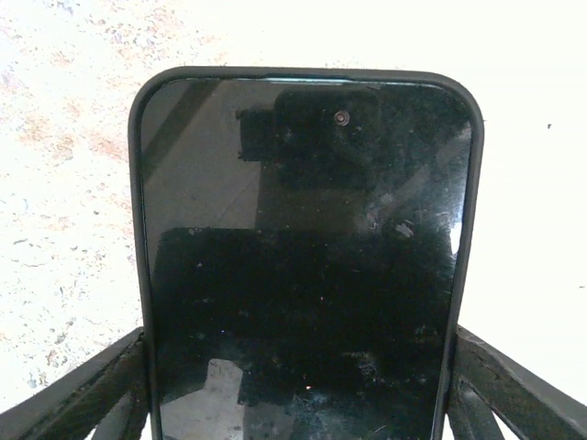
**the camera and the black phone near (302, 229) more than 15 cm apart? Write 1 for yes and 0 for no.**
0

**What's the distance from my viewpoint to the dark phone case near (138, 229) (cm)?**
8.3

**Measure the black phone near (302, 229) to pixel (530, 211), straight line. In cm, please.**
5.7

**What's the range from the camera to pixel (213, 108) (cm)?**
7.6

